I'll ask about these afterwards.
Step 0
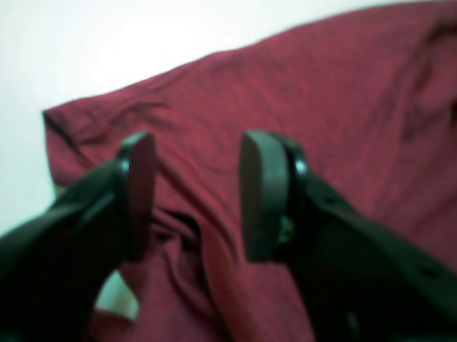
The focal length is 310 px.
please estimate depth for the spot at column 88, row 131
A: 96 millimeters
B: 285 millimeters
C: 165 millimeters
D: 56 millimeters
C
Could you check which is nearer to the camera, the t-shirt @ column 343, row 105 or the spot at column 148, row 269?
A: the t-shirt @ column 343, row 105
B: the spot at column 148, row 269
B
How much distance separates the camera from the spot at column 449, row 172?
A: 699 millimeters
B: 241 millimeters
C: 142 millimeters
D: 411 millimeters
B
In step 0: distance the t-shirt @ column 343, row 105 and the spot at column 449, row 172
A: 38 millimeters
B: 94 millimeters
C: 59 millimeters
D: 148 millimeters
B
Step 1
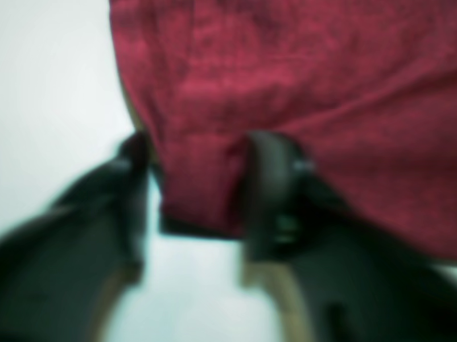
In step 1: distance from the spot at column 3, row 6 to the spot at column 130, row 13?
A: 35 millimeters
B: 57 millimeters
B
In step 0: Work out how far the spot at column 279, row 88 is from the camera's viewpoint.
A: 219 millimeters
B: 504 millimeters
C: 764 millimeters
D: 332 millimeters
A
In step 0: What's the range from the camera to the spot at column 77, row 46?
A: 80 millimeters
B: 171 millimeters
B
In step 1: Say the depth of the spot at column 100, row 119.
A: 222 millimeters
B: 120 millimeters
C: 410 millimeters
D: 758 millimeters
B
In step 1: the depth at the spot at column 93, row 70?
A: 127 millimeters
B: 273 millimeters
A
